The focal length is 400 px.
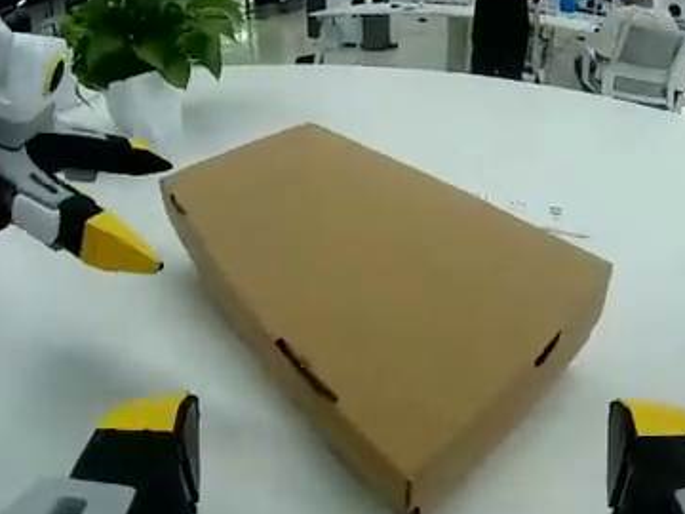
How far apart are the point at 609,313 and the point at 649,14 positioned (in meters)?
2.071

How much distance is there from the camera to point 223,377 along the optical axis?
0.256m

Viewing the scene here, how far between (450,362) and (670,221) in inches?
15.16

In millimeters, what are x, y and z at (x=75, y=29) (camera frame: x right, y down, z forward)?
(-463, -357, 477)

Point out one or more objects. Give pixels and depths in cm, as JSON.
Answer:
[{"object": "potted plant", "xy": [149, 44], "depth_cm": 49.3}]

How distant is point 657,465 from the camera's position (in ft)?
0.201

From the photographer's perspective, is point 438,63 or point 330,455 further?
point 438,63

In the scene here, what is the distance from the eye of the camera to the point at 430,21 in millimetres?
2513

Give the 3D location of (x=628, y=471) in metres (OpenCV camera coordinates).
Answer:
(0.063, 0.051, 0.065)

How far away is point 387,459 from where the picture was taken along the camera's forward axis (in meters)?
0.118

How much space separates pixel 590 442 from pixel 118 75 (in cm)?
73.0

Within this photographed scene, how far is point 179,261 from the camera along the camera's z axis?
0.361 metres

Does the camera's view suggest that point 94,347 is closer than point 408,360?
No

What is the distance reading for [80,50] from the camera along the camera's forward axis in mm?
511

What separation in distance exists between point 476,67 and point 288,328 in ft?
8.831

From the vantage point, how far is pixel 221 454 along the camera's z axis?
212mm

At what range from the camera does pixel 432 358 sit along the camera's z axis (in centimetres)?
14.4

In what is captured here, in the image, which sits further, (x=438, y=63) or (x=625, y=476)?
(x=438, y=63)
